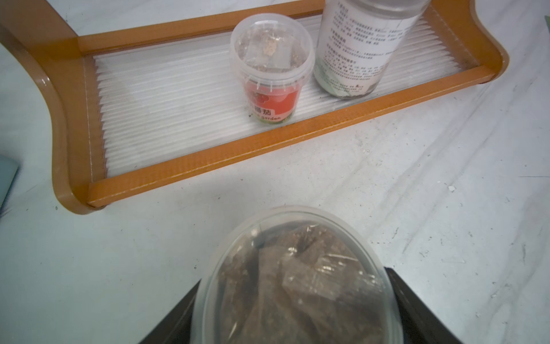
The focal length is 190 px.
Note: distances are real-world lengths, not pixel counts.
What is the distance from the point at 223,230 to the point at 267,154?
84 mm

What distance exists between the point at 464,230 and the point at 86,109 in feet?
1.302

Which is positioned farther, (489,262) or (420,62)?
(420,62)

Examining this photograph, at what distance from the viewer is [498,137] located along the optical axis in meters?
0.246

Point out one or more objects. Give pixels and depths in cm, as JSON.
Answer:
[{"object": "white-lidded jar", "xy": [357, 50], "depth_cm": 17.1}, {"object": "small red cup", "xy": [272, 72], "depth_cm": 14.9}]

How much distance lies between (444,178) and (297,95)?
0.192 meters

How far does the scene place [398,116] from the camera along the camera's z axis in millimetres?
240

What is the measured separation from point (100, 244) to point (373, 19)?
283 mm

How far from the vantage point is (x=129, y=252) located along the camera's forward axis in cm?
16.7

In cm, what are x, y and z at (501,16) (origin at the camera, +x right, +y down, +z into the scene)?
(37.2, -25.0, 32.7)

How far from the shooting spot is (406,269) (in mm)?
186

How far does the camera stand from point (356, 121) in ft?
0.688

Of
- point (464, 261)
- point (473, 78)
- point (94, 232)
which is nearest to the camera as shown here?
point (94, 232)

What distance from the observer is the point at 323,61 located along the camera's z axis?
201mm

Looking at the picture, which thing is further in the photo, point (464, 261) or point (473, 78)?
point (473, 78)

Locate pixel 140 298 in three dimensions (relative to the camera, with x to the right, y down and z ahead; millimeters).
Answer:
(-117, 97, 158)

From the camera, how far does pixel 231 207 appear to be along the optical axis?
7.36 inches

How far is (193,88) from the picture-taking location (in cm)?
22.2
